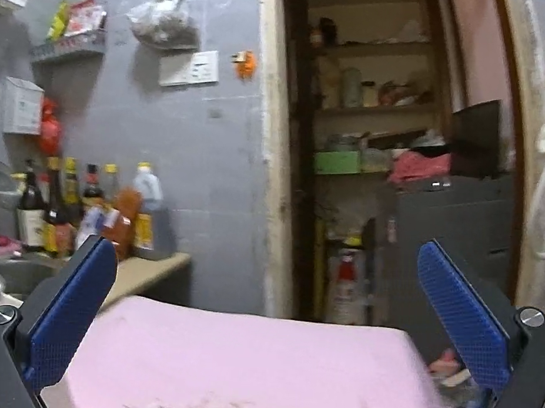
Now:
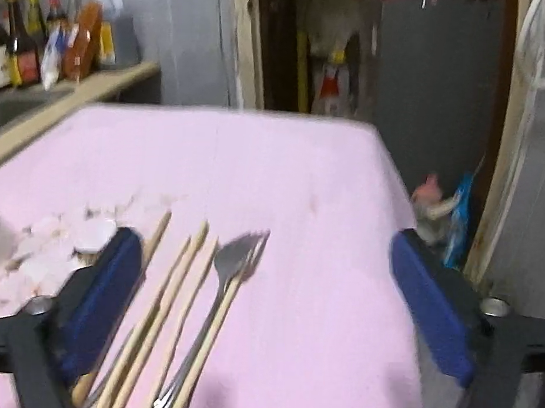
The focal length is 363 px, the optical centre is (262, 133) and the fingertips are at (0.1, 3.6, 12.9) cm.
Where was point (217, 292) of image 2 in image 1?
out of view
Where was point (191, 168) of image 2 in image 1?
[253, 376]
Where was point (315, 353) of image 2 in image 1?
out of view
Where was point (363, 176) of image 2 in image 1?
[402, 379]
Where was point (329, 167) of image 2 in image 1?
[373, 371]
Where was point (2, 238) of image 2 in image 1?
out of view
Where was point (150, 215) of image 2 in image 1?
out of view
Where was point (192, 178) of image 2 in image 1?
[256, 384]
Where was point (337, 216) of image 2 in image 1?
out of view
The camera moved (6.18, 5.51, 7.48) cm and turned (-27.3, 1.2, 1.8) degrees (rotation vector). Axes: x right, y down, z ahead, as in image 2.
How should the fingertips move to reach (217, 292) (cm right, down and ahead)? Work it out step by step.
Same point in image 1: out of view, so can't triangulate
Estimated depth ≈ 22.6 cm
Right of the camera ≈ -3.0 cm
Down from the camera ≈ 10.7 cm
From the fingertips = (right, down, depth) − fingertips = (-3.0, 10.7, 22.6) − (0.1, 3.6, 12.9) = (-3.1, 7.1, 9.7) cm
Would closing now pinch that exact spot? no
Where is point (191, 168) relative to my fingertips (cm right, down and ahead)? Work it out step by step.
Same point in image 1: (253, 376)
Lens distortion: significant, but it mostly cancels in the depth
Without the rotation = (253, 376) rotated by (27.3, -1.2, -1.8) degrees = (251, 175)
Disparity in x = 251 − 191 = 60 px
Pixels from centre = 251 − 262 = -11 px
Depth = (focal length × move right − pixels from centre × move ahead) / disparity = (363 × 6.18 − (-11) × 7.48) / 60 = (2243.34 − (-82.28)) / 60 = 2325.62 / 60 = 38.8 cm
Right of the camera = (x − centre x) × depth / focal length = (191 − 262) × 38.8 / 363 = -7.6 cm
Down from the camera = (y − centre y) × depth / focal length = (168 − 133) × 38.8 / 363 = 3.7 cm
From the fingertips = (right, down, depth) − fingertips = (-7.6, 3.7, 38.8) − (0.1, 3.6, 12.9) = (-7.7, 0.1, 25.9) cm
Would closing now pinch that exact spot? no
